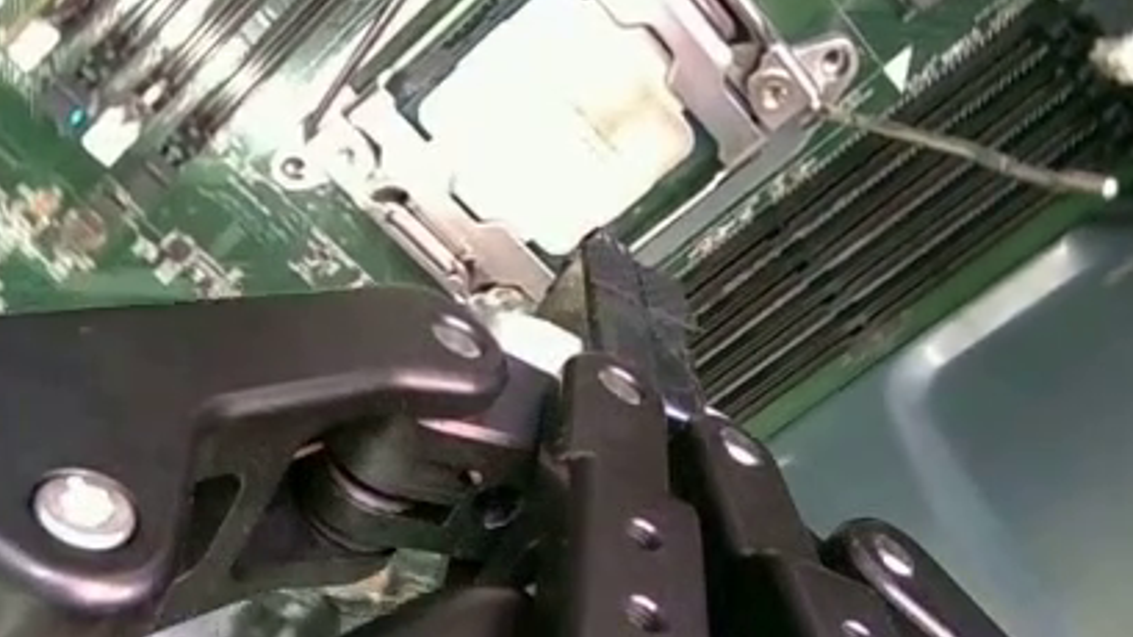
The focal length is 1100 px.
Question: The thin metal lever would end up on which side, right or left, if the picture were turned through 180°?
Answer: left

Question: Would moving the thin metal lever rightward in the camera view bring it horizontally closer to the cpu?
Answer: no

